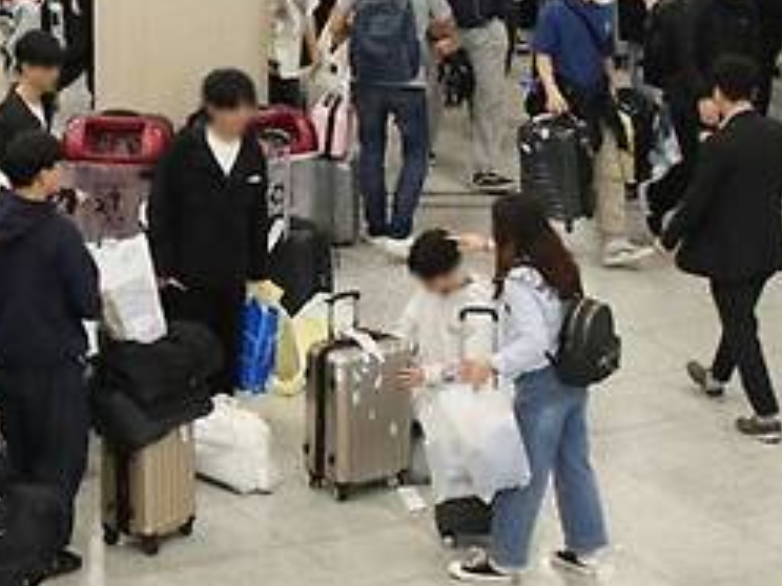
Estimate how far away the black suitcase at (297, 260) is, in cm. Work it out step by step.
Opposite edges: (293, 216), (293, 315)
Physical span ≈ 36.3 cm
Apparent span = 315 - 216 = 99 px
Focal length ≈ 3680 px
Depth = focal length · physical span / apparent span = 3680 · 36.3 / 99 = 1349.3 cm
